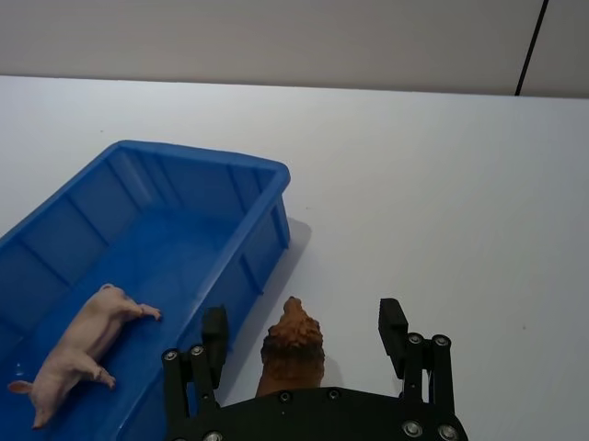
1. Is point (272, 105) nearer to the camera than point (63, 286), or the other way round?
Point (63, 286).
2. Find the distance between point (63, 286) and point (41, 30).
Approx. 0.541 m.
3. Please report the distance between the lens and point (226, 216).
Approx. 0.330 m.
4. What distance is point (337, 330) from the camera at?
Approx. 0.248 m.
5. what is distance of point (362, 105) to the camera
Approx. 0.437 m.
